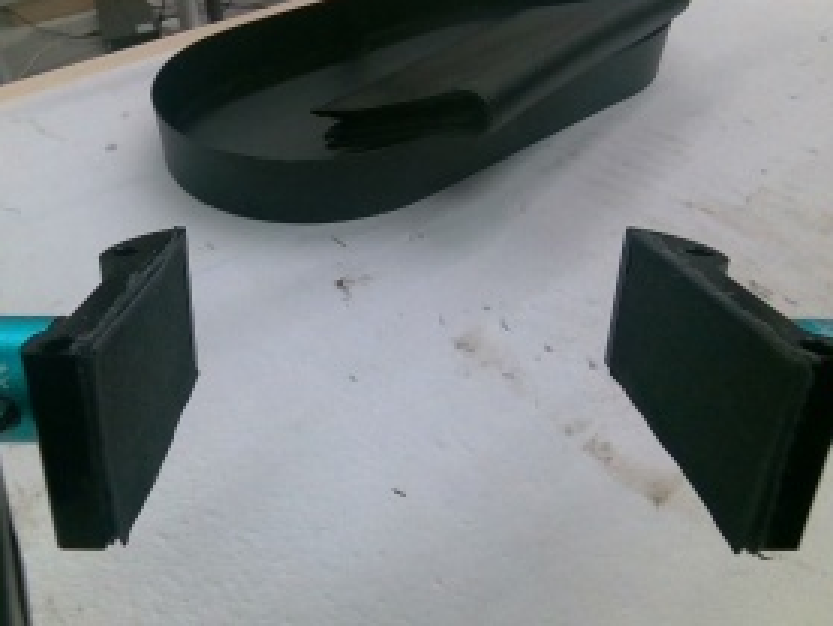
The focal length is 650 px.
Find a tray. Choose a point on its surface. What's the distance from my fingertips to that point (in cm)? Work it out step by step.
Where the fingertips would meet: pixel (406, 300), depth ≈ 11.2 cm
Tray: pixel (311, 191), depth ≈ 25.3 cm
Ahead = object depth − fingertip depth = 25.3 − 11.2 = 14.1 cm
Right of the fingertips ≈ -2.3 cm
Down from the fingertips ≈ -3.4 cm
Total distance = √(ahead² + right² + down²) = √(14.1² + (-2.3)² + (-3.4)²) = 14.7 cm
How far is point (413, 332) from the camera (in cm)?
21.6
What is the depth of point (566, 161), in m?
0.292
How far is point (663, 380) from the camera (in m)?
0.095
